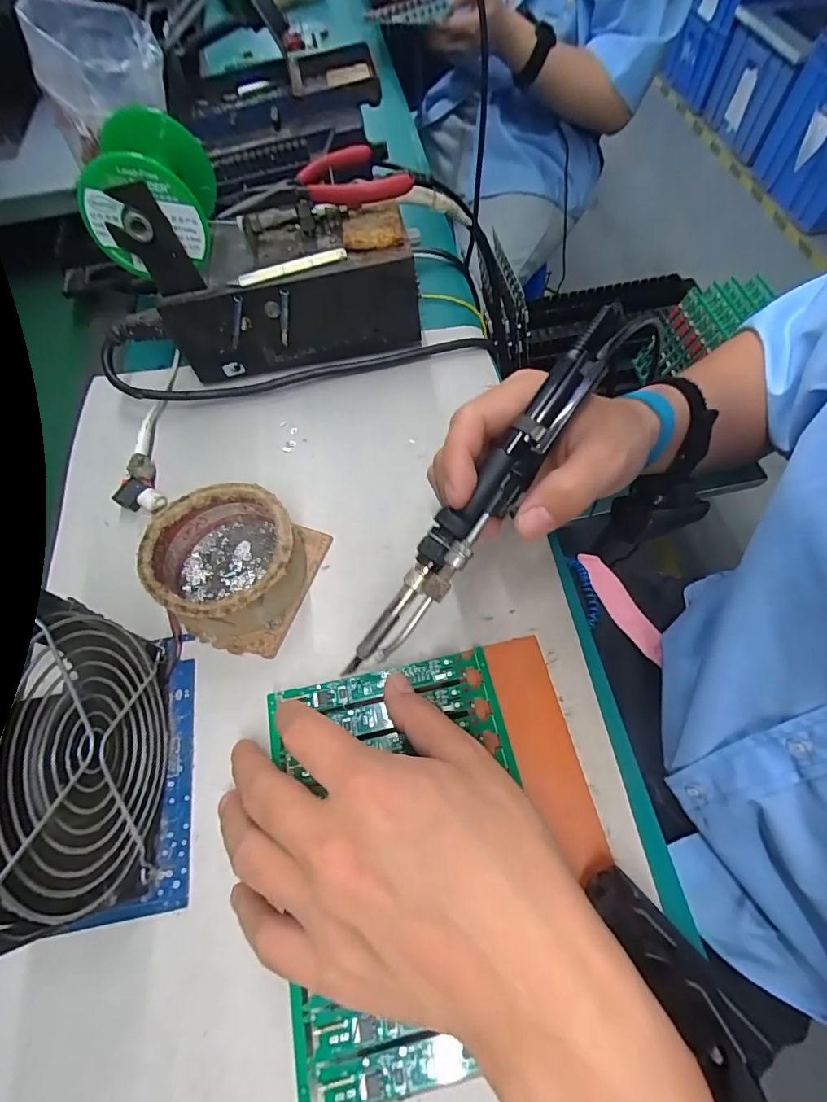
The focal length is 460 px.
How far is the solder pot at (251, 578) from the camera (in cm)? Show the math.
Opposite edges: (148, 524), (303, 600)
True size across the line of sight ≈ 10.3 cm
Size in the image = sqrt((303 - 148)^2 + (600 - 524)^2) = 173 px
Depth = focal length * true size / size in the image = 460 * 10.3 / 173 = 27.4 cm
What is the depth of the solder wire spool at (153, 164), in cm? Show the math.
Opposite edges: (146, 107), (146, 276)
True size across the line of sight ≈ 11.1 cm
Size in the image = 276 - 107 = 169 px
Depth = focal length * true size / size in the image = 460 * 11.1 / 169 = 30.2 cm
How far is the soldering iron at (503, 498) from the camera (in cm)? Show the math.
Opposite edges: (631, 318), (345, 676)
True size across the line of sight ≈ 21.6 cm
Size in the image = sqrt((631 - 345)^2 + (676 - 318)^2) = 458 px
Depth = focal length * true size / size in the image = 460 * 21.6 / 458 = 21.7 cm
